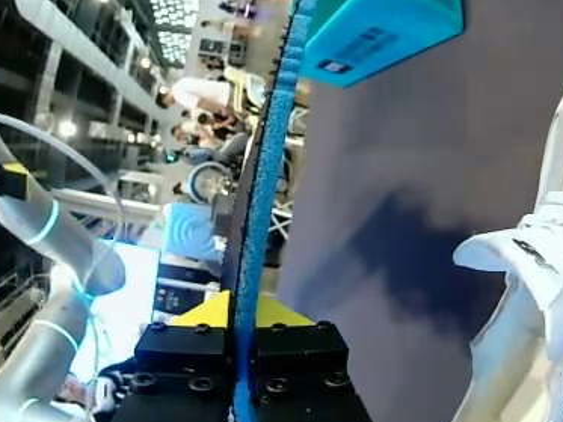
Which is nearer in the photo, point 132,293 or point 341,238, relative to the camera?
point 341,238

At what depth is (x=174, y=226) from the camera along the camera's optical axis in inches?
120.34

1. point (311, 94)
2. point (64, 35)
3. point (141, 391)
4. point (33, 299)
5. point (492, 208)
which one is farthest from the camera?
point (33, 299)

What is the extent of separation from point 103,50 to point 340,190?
8.25m

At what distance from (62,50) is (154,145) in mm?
3254

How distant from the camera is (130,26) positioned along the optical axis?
259.13 inches

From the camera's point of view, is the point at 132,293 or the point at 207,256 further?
the point at 207,256

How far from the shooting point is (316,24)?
1.986 ft

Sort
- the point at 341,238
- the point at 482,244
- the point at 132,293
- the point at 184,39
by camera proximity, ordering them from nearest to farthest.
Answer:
the point at 482,244, the point at 341,238, the point at 132,293, the point at 184,39

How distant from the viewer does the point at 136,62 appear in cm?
694.8

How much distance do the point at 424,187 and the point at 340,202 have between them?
0.25m

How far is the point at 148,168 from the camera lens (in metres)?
7.01

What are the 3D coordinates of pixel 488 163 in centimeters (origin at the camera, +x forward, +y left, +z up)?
(27.8, -21.7, 4.2)

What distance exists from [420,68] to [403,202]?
0.632 feet

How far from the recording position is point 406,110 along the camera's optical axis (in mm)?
426

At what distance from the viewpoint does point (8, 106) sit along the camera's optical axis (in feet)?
12.85

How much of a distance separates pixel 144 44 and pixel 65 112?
9.369 ft

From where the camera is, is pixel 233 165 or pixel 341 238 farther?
pixel 233 165

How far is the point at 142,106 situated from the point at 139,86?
558mm

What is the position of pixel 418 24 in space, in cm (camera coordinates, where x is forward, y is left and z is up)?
(31.7, -17.8, 22.1)

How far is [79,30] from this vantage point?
16.547ft

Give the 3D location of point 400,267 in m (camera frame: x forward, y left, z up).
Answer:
(0.408, -0.163, -0.079)

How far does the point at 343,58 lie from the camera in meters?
0.47
